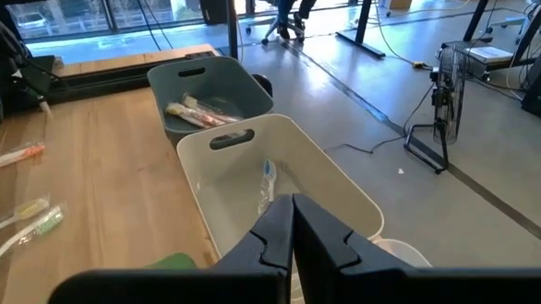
* **distance from camera to the surface at (x=244, y=78):** 0.47 m
* **depth separation the surface at (x=475, y=178) to the surface at (x=112, y=53):** 1.16 m
* **dist the surface at (x=271, y=10) to the surface at (x=321, y=76):** 1.33 m
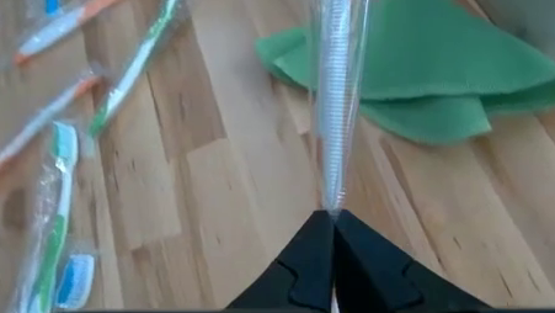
* **distance from camera to the surface at (x=92, y=51):** 0.32 m
* **dist the surface at (x=211, y=222) to the surface at (x=398, y=8):** 0.19 m
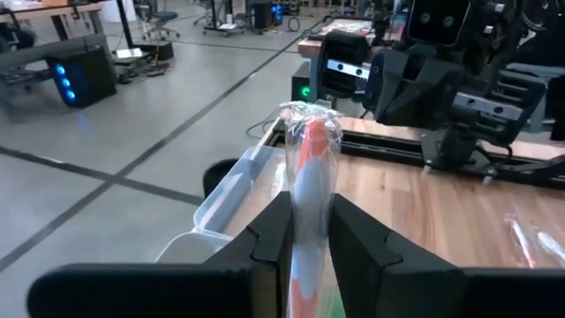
* **distance from camera to the surface at (x=117, y=155):** 2.22 m
* **dist the surface at (x=134, y=109) to the surface at (x=117, y=155):** 0.91 m
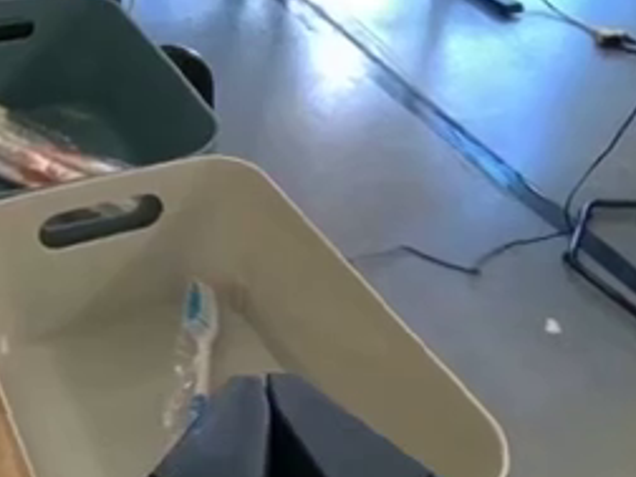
* **distance from camera to the surface at (x=518, y=114):** 2.45 m
* **dist the surface at (x=306, y=326) to the surface at (x=331, y=281):** 0.03 m
